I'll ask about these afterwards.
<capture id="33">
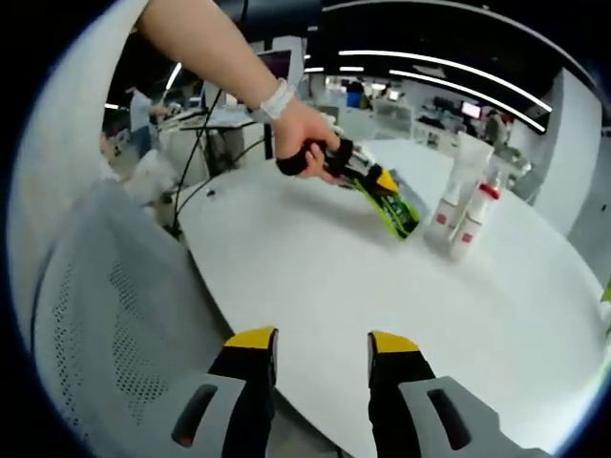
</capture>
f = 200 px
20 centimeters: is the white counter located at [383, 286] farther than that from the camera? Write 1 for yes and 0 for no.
1
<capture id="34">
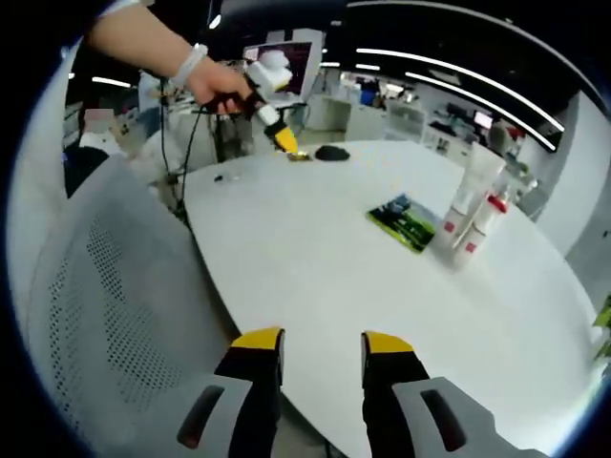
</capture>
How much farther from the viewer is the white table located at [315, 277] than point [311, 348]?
Around 6.4 centimeters
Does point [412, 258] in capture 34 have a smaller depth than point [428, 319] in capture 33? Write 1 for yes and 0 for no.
0
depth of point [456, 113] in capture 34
Around 328.2 centimeters
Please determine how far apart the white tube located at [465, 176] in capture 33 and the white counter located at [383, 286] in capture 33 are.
Around 20.8 centimeters
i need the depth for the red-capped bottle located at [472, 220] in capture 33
Around 22.4 centimeters
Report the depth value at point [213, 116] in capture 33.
Around 57.1 centimeters
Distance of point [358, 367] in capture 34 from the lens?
Around 16.4 centimeters
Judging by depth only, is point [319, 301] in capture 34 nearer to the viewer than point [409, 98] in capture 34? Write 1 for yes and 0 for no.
1
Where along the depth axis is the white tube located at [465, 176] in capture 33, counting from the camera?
Around 23.4 centimeters
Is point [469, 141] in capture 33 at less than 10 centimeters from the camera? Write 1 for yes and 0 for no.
0
